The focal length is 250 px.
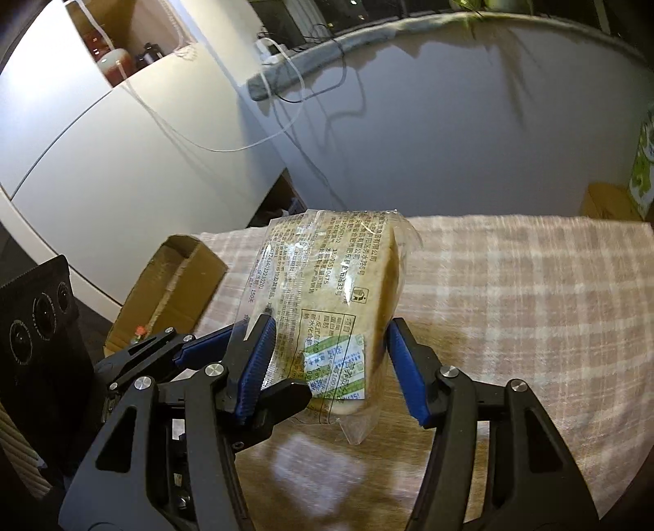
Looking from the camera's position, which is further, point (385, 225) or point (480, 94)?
point (480, 94)

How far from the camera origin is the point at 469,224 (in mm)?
243

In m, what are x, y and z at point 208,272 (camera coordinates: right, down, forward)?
(-0.173, 0.017, 0.342)

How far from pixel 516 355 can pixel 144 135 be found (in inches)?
26.95

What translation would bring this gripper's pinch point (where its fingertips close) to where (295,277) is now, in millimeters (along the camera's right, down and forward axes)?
(-18, -28, 4)

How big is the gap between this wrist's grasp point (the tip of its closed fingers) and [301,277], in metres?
0.031

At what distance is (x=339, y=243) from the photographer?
0.432 feet

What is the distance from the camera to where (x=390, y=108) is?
1.714 feet

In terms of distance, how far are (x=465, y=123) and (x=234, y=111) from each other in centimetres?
60.9

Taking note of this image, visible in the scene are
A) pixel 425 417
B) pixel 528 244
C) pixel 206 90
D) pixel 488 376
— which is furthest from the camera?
pixel 206 90

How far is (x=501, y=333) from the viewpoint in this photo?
0.166 metres

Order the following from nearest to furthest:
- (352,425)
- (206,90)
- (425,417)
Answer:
(425,417), (352,425), (206,90)

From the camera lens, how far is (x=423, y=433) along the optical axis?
14.9cm

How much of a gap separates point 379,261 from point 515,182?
26.50 inches

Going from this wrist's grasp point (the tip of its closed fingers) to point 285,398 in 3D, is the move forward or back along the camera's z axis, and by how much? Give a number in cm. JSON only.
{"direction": "back", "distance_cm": 3.9}

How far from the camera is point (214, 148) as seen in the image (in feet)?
1.835

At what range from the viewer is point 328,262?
0.128 meters

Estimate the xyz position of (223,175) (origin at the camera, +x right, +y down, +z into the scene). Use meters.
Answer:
(-0.271, -0.224, 0.598)

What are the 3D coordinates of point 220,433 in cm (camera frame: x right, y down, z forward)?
(-2.7, 4.3, 4.8)

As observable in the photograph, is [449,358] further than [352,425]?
Yes

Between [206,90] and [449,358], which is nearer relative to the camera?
[449,358]

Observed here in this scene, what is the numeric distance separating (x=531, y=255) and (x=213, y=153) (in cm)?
67.0

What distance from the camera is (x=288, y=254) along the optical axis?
142mm

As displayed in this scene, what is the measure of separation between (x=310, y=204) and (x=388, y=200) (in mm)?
301

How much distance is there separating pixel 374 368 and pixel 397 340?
16 millimetres

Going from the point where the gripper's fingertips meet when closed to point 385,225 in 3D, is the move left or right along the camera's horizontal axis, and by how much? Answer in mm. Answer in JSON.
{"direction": "right", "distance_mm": 29}

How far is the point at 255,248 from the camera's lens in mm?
370
